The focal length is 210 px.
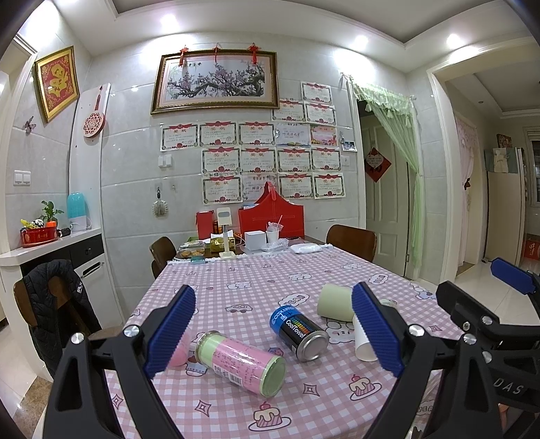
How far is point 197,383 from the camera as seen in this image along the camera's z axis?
0.25m

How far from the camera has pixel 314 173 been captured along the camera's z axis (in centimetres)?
160.5

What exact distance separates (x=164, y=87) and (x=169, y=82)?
0.06m

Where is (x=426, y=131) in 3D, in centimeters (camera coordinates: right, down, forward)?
(170.2, -98.1, 174.6)

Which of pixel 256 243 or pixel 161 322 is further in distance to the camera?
pixel 256 243

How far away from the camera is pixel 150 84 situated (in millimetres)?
1240

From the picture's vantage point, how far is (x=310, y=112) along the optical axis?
61.25 inches

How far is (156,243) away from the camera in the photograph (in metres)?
1.02

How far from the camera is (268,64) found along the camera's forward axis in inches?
56.05

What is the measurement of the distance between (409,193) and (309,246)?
1752 mm

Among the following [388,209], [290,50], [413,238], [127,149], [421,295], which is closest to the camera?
[421,295]

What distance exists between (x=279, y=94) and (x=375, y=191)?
162.2 cm

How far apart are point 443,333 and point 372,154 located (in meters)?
2.46

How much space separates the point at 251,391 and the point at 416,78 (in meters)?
2.93

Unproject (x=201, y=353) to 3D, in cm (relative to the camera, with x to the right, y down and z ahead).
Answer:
(-10.6, 20.5, 27.1)

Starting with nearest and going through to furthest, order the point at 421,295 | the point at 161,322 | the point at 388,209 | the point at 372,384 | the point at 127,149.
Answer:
the point at 161,322
the point at 372,384
the point at 421,295
the point at 127,149
the point at 388,209

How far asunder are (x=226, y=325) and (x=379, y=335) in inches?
16.80

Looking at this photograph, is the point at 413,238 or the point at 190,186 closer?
the point at 190,186

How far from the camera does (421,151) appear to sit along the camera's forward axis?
6.053 ft

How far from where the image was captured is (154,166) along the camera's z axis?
1.33 meters

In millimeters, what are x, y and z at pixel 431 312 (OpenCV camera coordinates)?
(388, 218, 371)

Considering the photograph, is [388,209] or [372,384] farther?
[388,209]

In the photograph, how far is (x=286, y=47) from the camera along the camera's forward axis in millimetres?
1455
